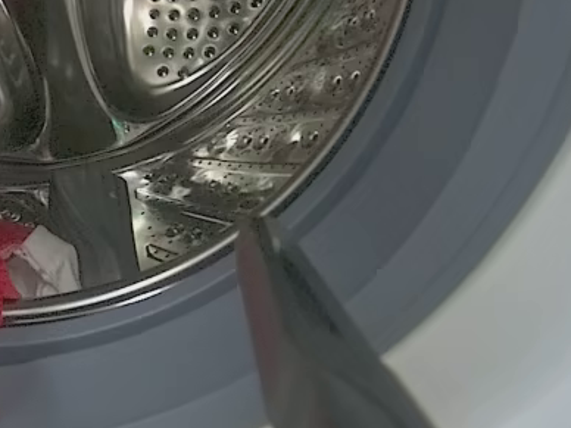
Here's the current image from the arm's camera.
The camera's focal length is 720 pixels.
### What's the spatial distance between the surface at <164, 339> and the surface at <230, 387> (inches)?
They're about 1.4 inches apart.

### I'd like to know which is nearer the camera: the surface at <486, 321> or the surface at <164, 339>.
Should be the surface at <486, 321>.

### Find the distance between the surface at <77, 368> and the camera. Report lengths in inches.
About 10.9 inches from the camera.

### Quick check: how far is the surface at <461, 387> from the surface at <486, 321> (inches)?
The distance is about 1.0 inches.

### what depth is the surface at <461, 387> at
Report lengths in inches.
The camera is 10.3 inches from the surface at <461, 387>.

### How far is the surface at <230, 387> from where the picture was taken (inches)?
About 10.6 inches.

